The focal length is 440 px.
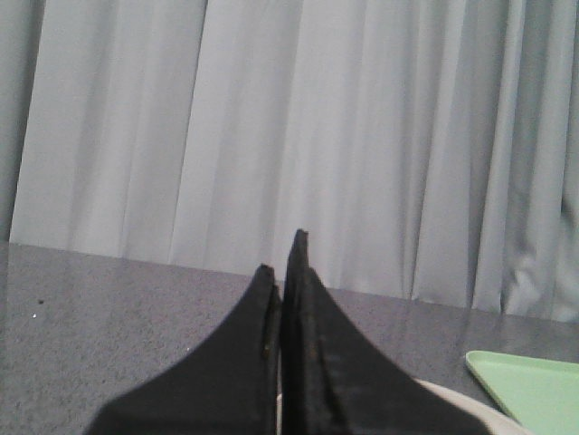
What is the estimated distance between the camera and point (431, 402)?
2.40 inches

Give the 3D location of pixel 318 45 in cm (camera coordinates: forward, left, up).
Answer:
(78.1, -5.0, 26.6)

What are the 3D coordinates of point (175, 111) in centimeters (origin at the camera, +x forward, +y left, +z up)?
(79.3, 20.4, 15.4)

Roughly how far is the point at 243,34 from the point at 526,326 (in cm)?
69.1

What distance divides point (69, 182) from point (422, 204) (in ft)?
2.088

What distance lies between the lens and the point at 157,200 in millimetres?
800

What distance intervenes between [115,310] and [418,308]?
0.485 m

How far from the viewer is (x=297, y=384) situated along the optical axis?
0.083 metres

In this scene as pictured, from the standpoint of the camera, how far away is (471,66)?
773 millimetres

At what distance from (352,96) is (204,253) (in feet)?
1.271

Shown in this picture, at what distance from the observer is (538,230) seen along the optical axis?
2.624 feet

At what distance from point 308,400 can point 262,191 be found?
73.2 centimetres

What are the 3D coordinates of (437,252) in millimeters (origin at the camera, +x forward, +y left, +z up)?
(796, -263, -98)

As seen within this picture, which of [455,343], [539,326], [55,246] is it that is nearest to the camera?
[455,343]

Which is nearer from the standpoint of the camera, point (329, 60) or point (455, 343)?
point (455, 343)

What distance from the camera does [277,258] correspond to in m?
0.809

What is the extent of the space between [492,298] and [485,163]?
0.802 feet

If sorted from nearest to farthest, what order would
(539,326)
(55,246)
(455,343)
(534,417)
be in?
(534,417), (455,343), (539,326), (55,246)

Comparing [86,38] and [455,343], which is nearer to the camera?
[455,343]

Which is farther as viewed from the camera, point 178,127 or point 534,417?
point 178,127

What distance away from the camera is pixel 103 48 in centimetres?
78.9

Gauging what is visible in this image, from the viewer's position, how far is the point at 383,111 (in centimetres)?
78.4

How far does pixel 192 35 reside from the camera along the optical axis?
2.570ft
